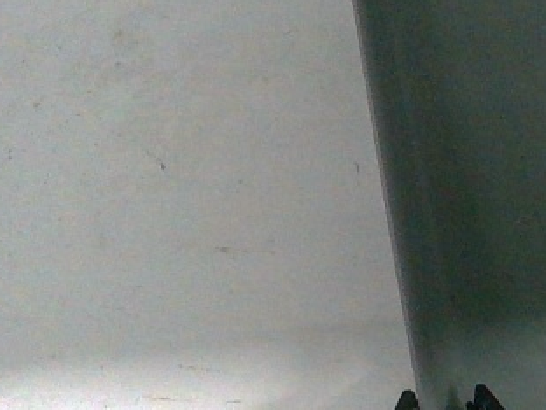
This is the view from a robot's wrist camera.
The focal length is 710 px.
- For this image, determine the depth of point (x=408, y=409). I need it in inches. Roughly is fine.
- About 3 inches.
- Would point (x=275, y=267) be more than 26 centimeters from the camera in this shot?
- No.
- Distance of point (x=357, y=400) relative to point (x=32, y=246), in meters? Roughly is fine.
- About 0.07 meters.
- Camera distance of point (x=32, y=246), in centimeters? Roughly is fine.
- About 13 centimeters.
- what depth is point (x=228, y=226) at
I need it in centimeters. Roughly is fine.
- About 13 centimeters.
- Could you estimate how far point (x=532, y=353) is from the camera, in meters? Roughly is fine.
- About 0.11 meters.
